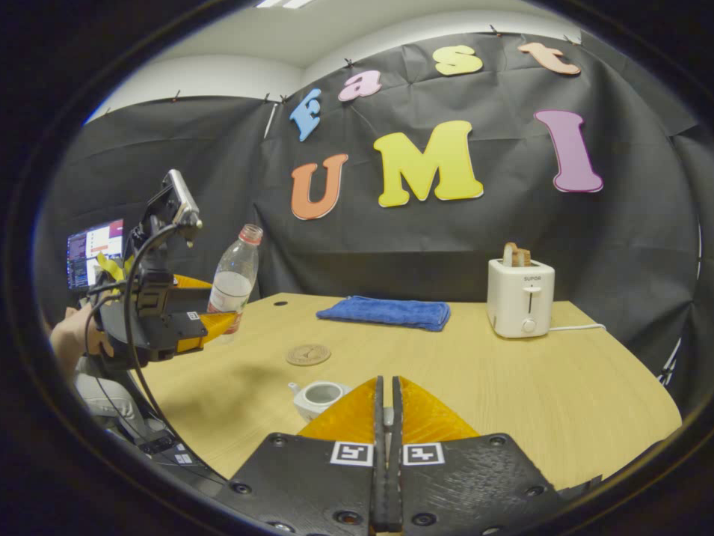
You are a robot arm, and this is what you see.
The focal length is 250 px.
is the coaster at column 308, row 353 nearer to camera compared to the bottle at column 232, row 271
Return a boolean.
false
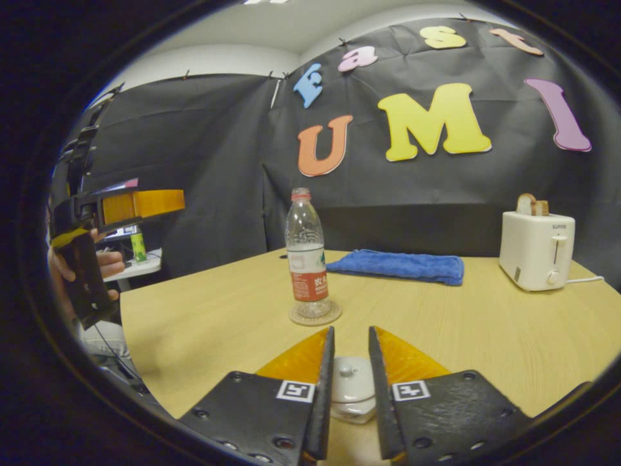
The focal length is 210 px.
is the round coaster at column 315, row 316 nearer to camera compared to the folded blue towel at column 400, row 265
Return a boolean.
true
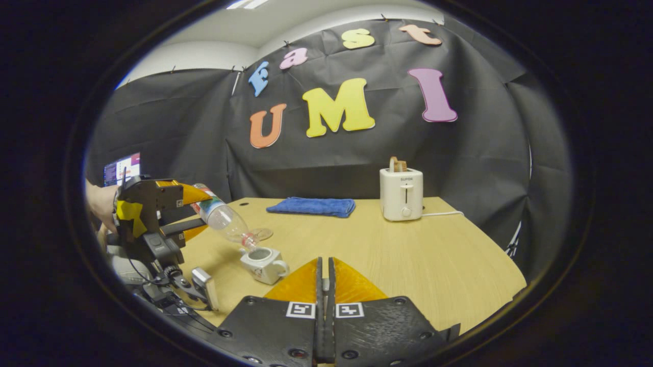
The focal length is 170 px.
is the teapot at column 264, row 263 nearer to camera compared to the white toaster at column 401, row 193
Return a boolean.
true
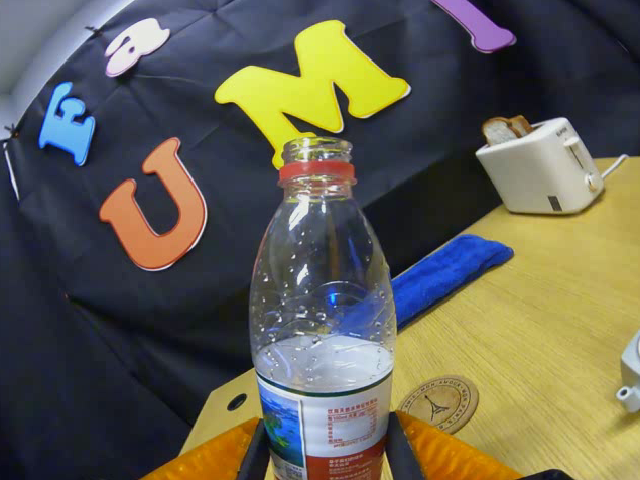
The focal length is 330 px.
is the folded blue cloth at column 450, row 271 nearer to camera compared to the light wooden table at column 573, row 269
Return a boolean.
false
